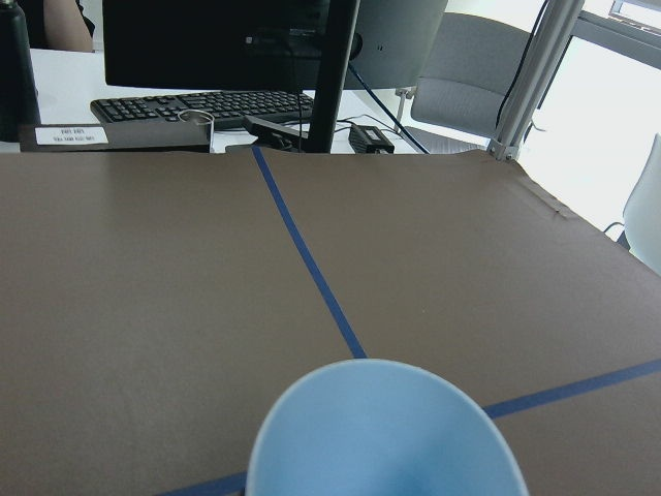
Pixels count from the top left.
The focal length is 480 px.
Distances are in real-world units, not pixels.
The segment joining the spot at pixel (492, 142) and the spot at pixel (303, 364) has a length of 518 millimetres.
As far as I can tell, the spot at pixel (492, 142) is 715 millimetres from the camera.
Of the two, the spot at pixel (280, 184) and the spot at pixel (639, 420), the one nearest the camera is the spot at pixel (639, 420).
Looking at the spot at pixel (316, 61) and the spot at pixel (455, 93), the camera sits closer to the spot at pixel (316, 61).
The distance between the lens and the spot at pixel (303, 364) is 338 millimetres.
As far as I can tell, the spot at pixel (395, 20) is 724 millimetres from the camera.
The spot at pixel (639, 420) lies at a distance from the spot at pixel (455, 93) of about 1643 millimetres.
